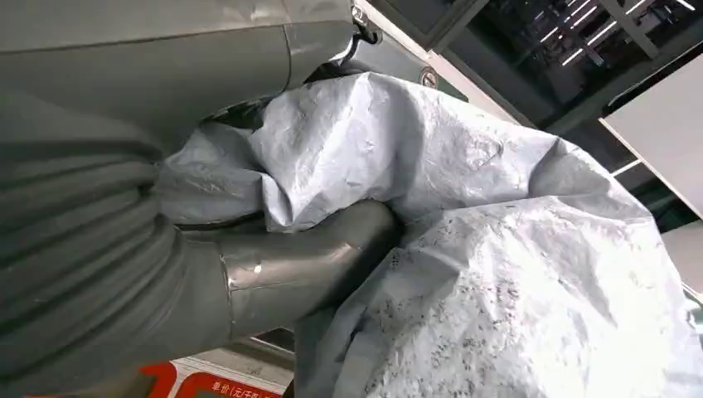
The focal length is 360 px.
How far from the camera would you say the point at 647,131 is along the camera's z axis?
6.835ft

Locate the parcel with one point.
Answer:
[514, 249]
